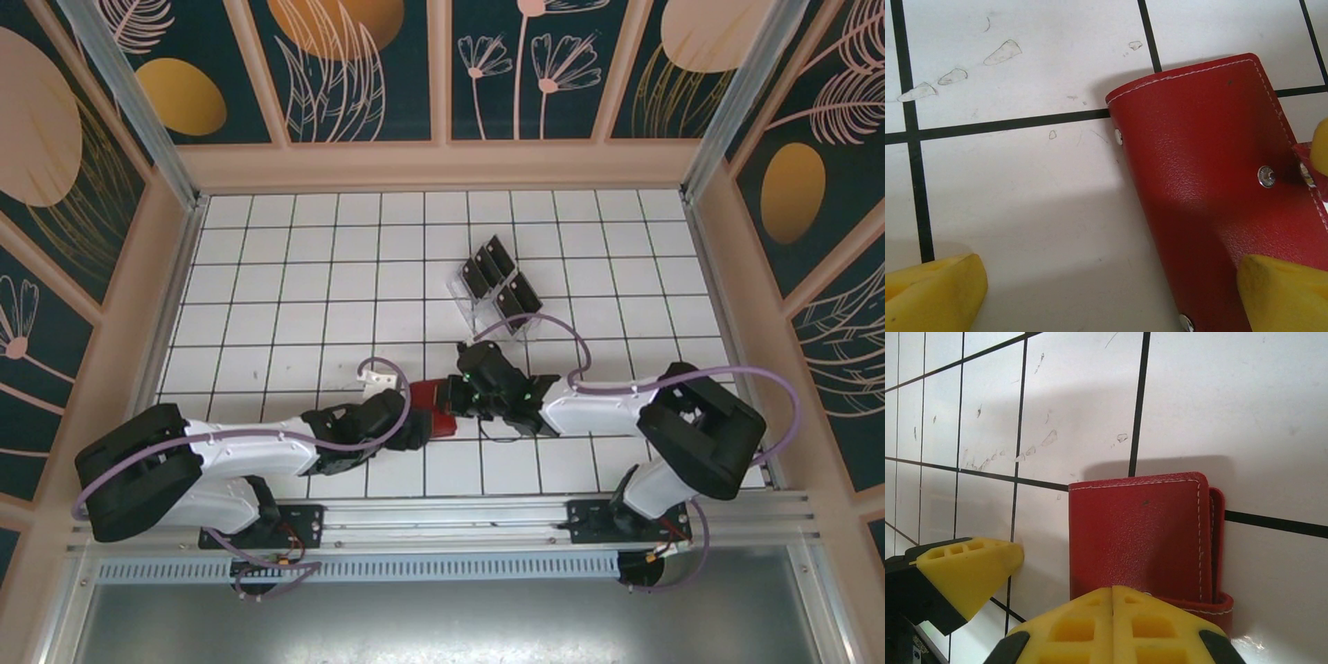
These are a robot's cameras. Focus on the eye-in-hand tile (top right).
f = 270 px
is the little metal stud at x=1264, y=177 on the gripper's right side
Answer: yep
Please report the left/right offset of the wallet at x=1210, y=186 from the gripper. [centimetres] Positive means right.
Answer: +3.7
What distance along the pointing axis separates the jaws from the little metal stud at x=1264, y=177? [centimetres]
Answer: 2.4
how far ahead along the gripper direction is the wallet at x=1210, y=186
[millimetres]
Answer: 18
